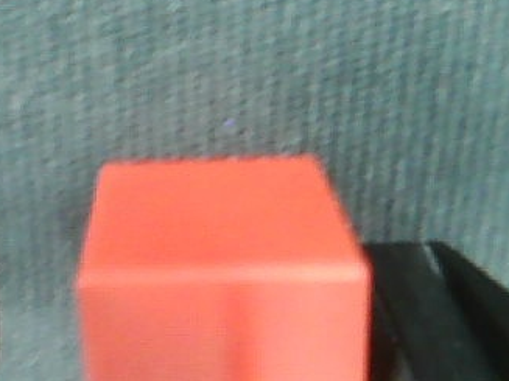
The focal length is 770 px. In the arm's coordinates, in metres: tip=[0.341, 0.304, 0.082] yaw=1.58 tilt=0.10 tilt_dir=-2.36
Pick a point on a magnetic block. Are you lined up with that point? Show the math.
Magnetic block: pixel (220, 308)
Spot straight below the gripper: (165, 280)
Error right in the image ~ 0.008 m
Error up in the image ~ 0.012 m, after correcting for the viewing angle (in raw pixels, the point is below the landing spot)
Image right, in the arm's axes = (cos(yaw), sin(yaw)) = (cos(1.58), sin(1.58)) = (-0.009, 1.000)
Image up, in the arm's axes = (-sin(yaw), cos(yaw)) = (-1.000, -0.009)
Move = error right * image right + error up * image up = 0.008 * (-0.009, 1.000) + 0.012 * (-1.000, -0.009) = (-0.012, 0.008) m
Target = tip + move = (0.341, 0.304) + (-0.012, 0.008) = (0.329, 0.312) m
Distance to move = sqrt((-0.012)**2 + 0.008**2) = 0.014 m
Lined up (within 0.02 m)? 0.014 < 0.02, so yes
